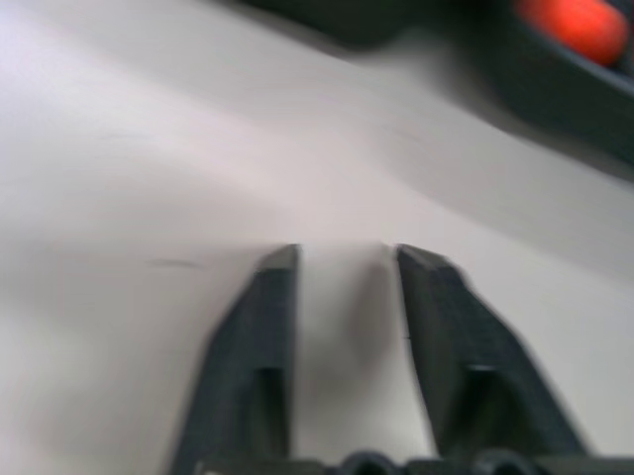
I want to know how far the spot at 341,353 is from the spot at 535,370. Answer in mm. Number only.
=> 43
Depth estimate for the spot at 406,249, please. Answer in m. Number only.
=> 0.102
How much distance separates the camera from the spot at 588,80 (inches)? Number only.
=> 4.0
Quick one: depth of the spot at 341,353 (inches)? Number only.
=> 3.8
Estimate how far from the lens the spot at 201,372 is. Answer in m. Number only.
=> 0.066
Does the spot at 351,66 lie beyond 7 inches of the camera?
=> No
